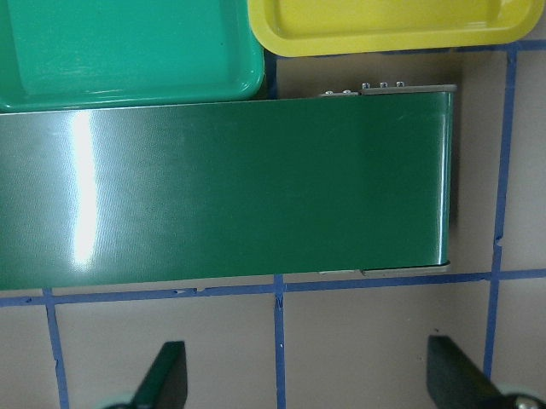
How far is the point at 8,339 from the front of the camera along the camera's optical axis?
430 millimetres

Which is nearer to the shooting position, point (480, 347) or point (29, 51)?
point (29, 51)

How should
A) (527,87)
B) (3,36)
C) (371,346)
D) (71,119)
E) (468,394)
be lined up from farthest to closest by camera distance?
(371,346) > (527,87) > (3,36) > (71,119) > (468,394)

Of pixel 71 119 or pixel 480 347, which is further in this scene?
pixel 480 347

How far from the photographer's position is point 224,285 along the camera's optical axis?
0.424 meters

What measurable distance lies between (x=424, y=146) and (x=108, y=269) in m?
0.289

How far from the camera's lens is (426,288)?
43.4 cm

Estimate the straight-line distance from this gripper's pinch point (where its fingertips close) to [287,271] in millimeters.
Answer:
189

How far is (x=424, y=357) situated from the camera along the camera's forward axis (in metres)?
0.451

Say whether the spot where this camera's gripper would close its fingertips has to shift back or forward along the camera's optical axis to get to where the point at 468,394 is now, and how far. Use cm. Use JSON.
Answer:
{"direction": "back", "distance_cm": 4.6}

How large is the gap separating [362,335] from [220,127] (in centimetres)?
27.9

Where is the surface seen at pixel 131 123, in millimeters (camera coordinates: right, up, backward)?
(-116, 65, -322)

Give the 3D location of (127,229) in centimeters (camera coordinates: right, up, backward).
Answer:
(-12.6, -2.1, -33.9)

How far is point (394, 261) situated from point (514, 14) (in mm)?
251

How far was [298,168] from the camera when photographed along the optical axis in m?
0.332

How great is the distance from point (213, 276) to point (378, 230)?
5.88 inches

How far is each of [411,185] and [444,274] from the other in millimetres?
148

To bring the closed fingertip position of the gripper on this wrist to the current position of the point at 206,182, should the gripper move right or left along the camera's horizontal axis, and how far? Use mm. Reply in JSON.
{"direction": "left", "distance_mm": 69}

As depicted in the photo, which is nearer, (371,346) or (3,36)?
(3,36)

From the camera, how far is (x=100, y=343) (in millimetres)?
435

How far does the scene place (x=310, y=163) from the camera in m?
0.332

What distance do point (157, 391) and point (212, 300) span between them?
322 millimetres

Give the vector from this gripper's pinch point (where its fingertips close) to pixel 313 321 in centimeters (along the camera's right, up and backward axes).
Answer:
(3.1, -7.1, -27.7)

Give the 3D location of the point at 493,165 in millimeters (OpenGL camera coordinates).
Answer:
(225, 40, -408)

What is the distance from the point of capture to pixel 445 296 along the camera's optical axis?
0.436m

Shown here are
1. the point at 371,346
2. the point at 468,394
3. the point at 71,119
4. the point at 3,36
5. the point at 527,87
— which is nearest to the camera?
the point at 468,394

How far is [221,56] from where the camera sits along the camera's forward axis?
1.234ft
